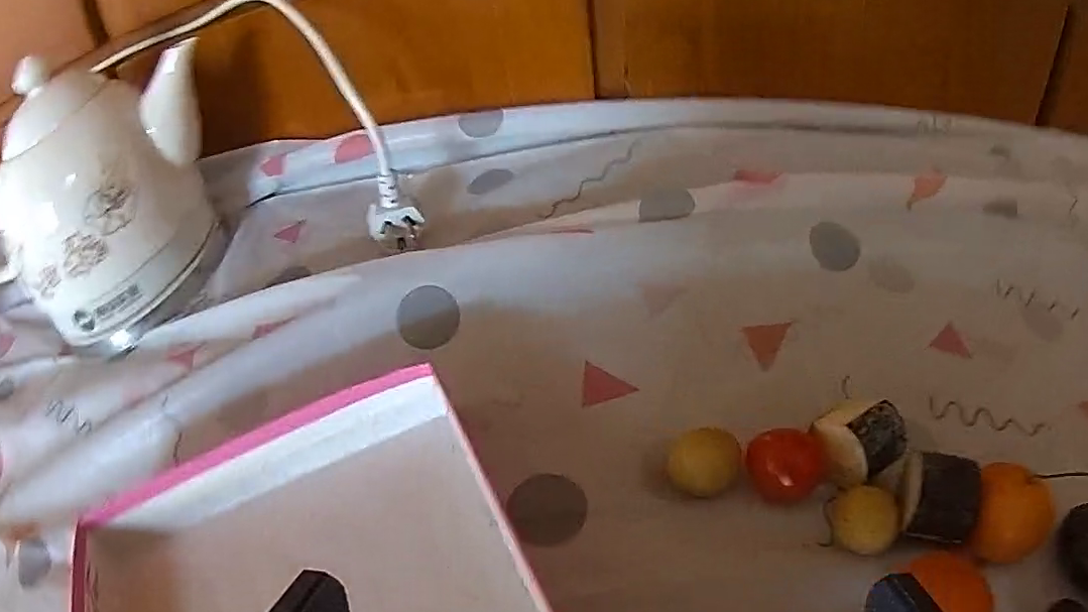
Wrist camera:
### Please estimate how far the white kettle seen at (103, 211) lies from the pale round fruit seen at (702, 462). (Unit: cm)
~35.2 cm

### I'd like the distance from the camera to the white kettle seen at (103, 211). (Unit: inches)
~10.2 in

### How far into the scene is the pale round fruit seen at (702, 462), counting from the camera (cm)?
~22.6 cm

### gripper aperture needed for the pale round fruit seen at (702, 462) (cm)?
~2.8 cm

